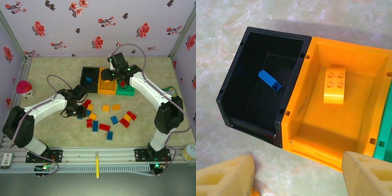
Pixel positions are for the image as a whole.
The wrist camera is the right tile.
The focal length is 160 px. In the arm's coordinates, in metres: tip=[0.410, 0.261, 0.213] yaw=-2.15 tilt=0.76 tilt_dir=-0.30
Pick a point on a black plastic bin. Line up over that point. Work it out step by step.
Black plastic bin: pixel (228, 94)
Where the gripper would land: (323, 150)
Error right in the picture ≈ -0.151 m
Error up in the picture ≈ 0.095 m
Picture right, in the arm's axes = (cos(yaw), sin(yaw)) = (cos(-2.15), sin(-2.15)) = (-0.547, -0.837)
Picture up, in the arm's axes = (-sin(yaw), cos(yaw)) = (0.837, -0.547)
Move = error right × picture right + error up × picture up = -0.151 × (-0.547, -0.837) + 0.095 × (0.837, -0.547) = (0.162, 0.074) m
Goal = tip + move = (0.410, 0.261) + (0.162, 0.074) = (0.572, 0.335) m
Length of the move = √(0.162² + 0.074²) = 0.178 m
Lined up already (within 0.02 m)? 0.178 ≥ 0.02, so no
